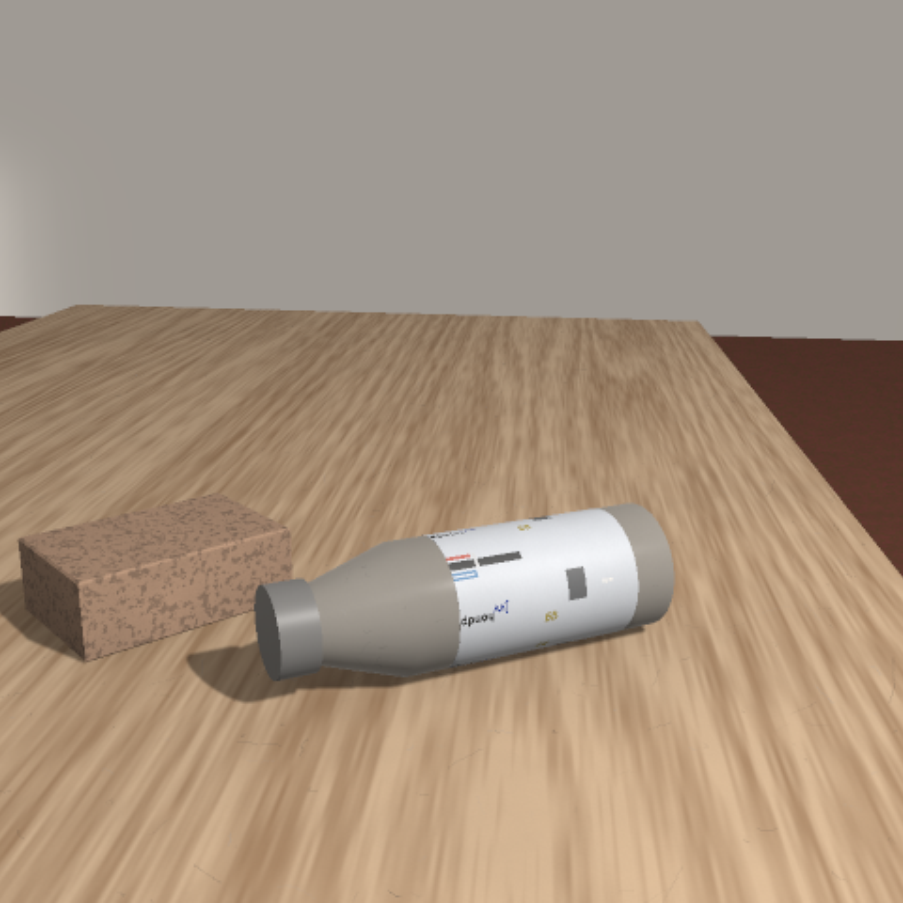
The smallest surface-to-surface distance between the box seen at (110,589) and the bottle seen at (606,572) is 4.4 centimeters.
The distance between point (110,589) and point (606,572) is 16.6 centimeters.
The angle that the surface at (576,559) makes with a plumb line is 40°.
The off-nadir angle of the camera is 73°.
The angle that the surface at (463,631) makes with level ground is 87°.
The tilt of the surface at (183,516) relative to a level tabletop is 0°.
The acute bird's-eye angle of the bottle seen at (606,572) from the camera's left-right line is 25°.
